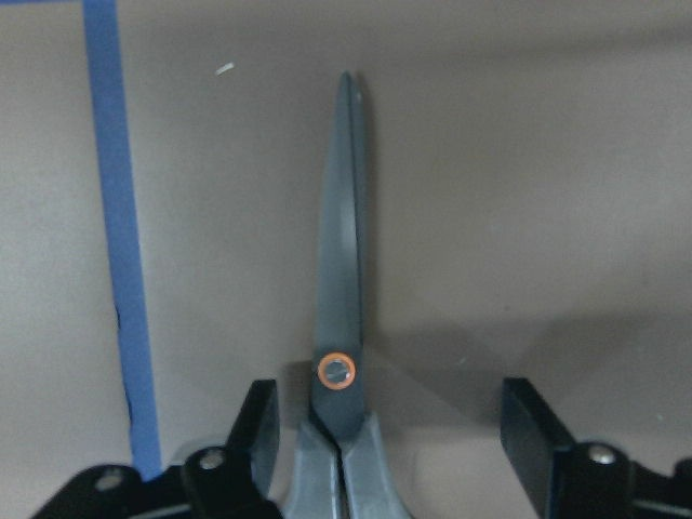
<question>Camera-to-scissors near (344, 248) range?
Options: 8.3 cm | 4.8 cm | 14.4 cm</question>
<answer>14.4 cm</answer>
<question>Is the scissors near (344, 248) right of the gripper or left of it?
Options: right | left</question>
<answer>left</answer>
